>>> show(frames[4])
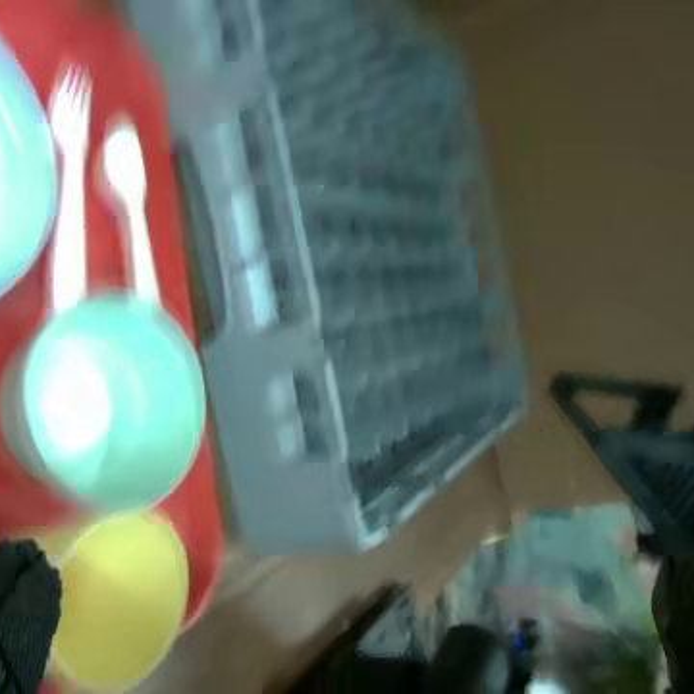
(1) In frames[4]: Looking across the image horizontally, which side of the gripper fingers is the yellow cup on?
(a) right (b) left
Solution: b
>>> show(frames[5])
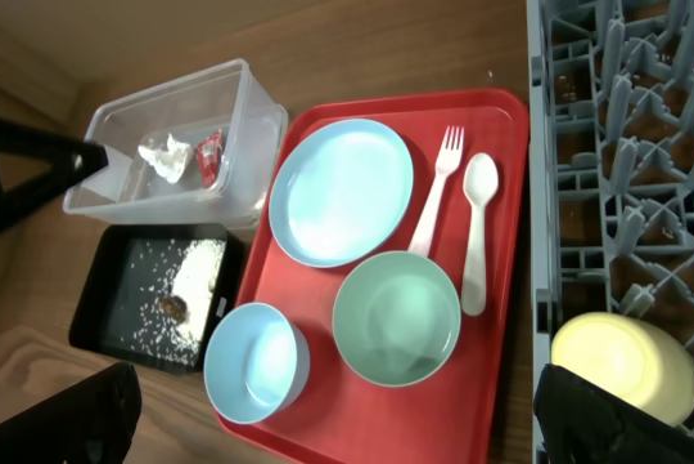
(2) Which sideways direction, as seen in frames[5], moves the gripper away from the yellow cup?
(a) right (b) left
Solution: b
